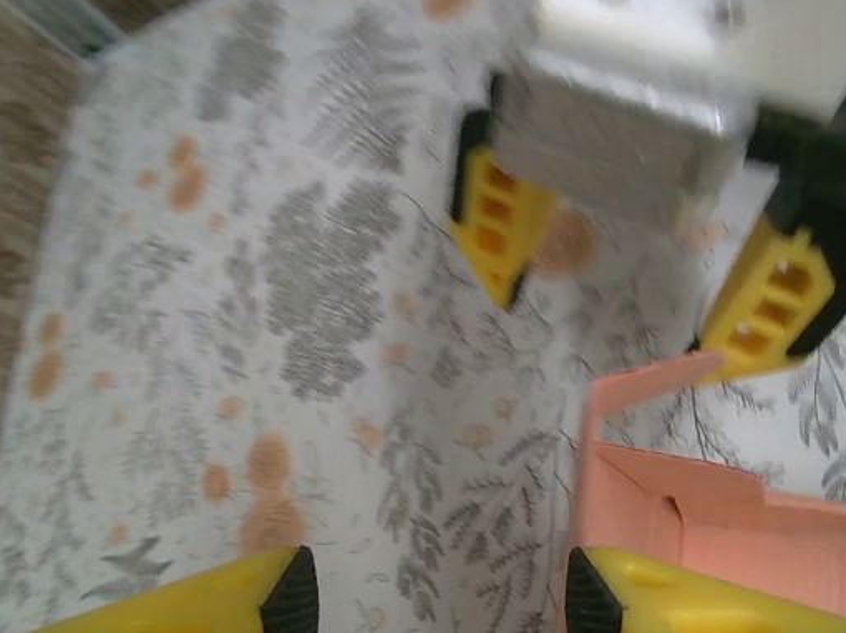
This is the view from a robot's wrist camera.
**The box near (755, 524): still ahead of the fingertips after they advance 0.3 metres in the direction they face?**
nope

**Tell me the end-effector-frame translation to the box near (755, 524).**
0.118 metres to the right, 0.091 metres down, 0.114 metres forward

